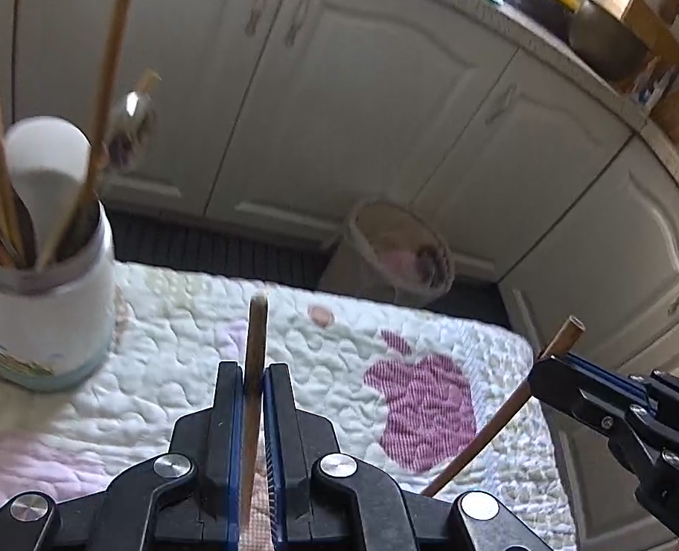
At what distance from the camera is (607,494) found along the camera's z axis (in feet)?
2.931

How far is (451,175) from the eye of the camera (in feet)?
3.404

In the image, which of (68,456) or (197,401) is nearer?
(68,456)

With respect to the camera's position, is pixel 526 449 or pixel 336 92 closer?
pixel 526 449

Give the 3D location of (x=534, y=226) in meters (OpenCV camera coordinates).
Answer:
(0.563, -0.135, 1.229)

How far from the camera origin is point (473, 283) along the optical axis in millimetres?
1378

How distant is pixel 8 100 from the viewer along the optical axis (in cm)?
65.8

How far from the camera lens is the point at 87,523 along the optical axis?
0.061 metres

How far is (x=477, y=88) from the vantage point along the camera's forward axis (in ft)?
2.796

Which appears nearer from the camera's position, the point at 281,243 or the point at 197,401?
the point at 197,401

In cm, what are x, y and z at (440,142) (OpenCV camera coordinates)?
(22.6, -28.4, 95.5)

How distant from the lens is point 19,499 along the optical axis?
5.8 centimetres

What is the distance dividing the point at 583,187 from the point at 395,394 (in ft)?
3.336

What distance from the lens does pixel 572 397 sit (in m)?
0.158

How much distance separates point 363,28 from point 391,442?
66.9cm

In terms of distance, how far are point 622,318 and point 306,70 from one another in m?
0.924

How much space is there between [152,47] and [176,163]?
0.274m

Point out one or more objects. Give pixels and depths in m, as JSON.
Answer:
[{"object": "small waste basket", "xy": [397, 252], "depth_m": 1.073}, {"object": "white utensil holder", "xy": [41, 319], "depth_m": 0.207}]
